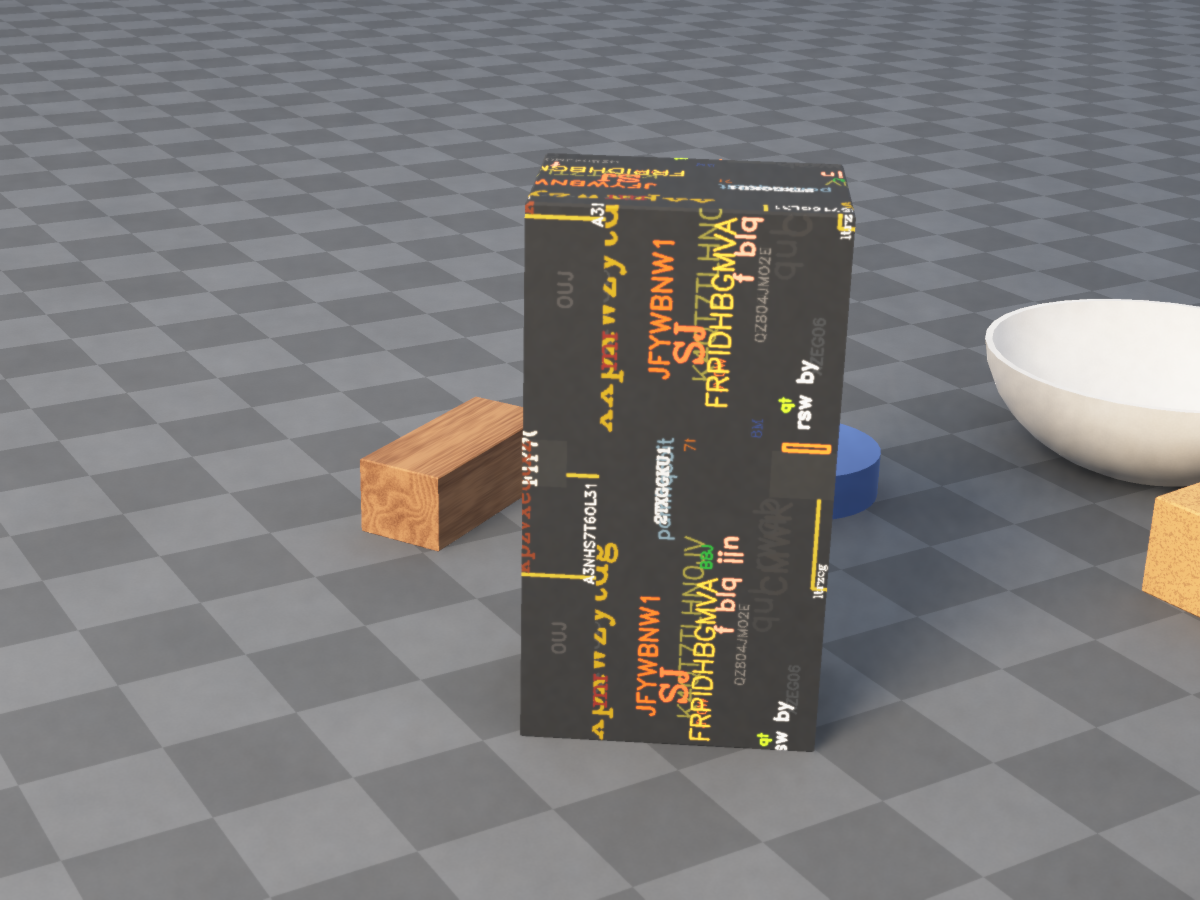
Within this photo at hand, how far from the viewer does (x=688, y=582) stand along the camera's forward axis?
55.6 cm

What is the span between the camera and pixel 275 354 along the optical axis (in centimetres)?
91.2

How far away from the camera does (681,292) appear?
52.2 centimetres

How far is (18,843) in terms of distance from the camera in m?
0.521

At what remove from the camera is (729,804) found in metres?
0.548

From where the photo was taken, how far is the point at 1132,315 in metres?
0.862

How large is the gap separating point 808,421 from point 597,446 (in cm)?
6.2

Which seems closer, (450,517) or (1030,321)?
(450,517)

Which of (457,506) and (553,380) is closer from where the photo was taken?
(553,380)

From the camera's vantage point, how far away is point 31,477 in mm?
762

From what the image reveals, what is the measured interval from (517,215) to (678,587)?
645 millimetres

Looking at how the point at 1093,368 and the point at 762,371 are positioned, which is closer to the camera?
the point at 762,371

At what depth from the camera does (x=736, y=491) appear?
544mm

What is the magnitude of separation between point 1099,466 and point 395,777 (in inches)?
13.95

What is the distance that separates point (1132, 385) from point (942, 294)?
0.634 ft

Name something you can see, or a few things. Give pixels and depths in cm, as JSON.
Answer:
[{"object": "block", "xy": [445, 475], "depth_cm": 69.7}]

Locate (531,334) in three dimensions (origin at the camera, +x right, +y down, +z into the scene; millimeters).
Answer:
(-20, -33, 530)

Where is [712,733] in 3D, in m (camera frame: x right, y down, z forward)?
(0.035, 0.089, 0.575)
